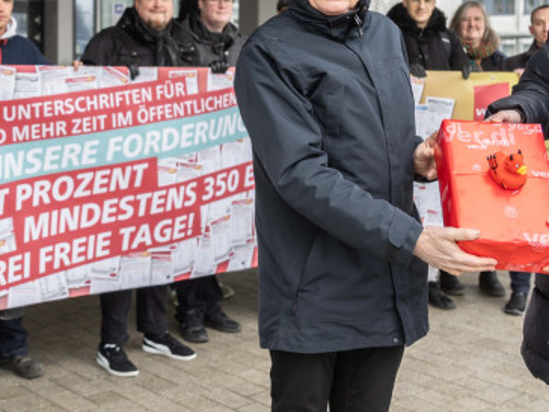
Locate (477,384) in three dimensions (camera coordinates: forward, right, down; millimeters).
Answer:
(5275, 1110, 980)

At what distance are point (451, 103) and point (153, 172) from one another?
2354 mm

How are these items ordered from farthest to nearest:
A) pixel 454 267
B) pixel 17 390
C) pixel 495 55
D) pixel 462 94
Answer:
pixel 495 55 > pixel 462 94 > pixel 17 390 > pixel 454 267

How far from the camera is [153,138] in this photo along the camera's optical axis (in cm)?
533

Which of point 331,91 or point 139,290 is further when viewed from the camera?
point 139,290

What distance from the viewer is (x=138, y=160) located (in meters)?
5.25

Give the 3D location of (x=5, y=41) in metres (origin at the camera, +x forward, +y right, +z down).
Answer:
(5.20, -1.56, -0.96)

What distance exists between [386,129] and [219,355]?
10.0 ft

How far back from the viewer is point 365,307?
2803 mm

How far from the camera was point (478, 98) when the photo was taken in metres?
6.68

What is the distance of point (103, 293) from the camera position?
522 centimetres

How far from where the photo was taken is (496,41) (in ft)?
28.6

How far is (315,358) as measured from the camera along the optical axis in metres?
2.83

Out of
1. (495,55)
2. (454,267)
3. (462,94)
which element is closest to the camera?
(454,267)

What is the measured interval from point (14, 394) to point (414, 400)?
2103mm

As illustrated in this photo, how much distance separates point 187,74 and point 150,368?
1.75 meters

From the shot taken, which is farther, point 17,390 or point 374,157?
point 17,390

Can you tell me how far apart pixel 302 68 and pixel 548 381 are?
45.4 inches

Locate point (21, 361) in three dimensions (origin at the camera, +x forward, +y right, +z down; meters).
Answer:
(5.09, -1.42, 0.87)

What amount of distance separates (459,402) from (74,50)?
16.8m

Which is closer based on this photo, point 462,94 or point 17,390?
point 17,390

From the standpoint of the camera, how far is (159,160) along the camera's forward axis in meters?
5.36

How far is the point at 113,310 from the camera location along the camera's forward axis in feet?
17.2
